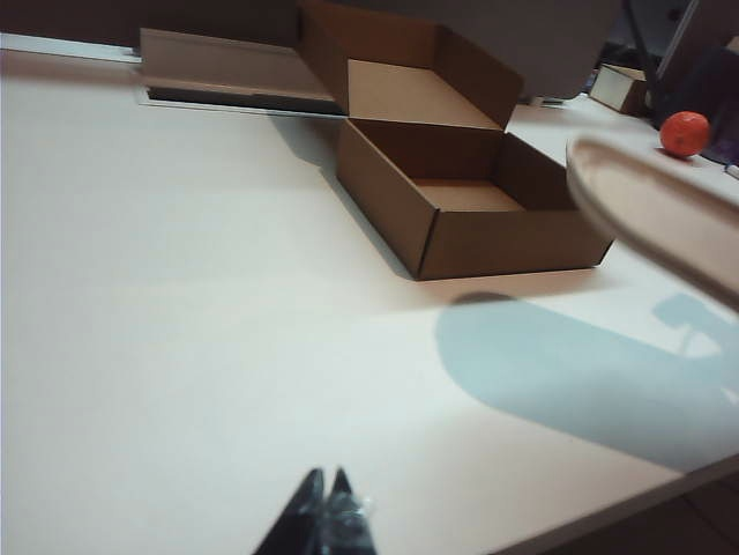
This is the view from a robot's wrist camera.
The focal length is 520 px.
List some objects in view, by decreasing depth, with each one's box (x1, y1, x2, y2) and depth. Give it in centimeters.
- small cardboard box: [589, 64, 647, 114]; 116.5 cm
- red tomato: [660, 111, 710, 157]; 90.2 cm
- small cardboard box: [298, 0, 611, 280]; 56.9 cm
- beige oval tray: [567, 136, 739, 310]; 30.4 cm

